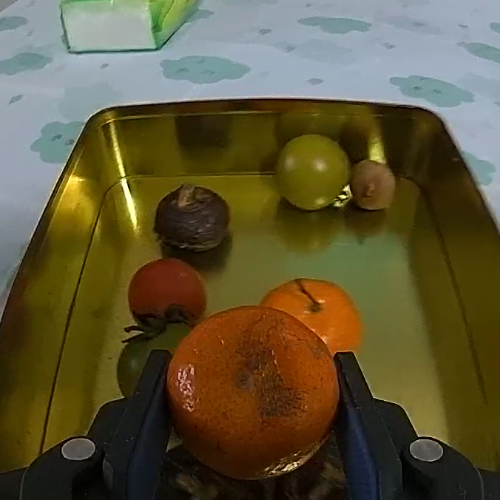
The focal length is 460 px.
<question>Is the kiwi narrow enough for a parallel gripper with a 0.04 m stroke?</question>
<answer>yes</answer>
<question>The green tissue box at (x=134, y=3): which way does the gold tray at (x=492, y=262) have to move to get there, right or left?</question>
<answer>left</answer>
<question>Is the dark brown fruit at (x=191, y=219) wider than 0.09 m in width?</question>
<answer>no</answer>
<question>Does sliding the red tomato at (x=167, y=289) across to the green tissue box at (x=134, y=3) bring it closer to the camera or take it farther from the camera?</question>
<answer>farther</answer>
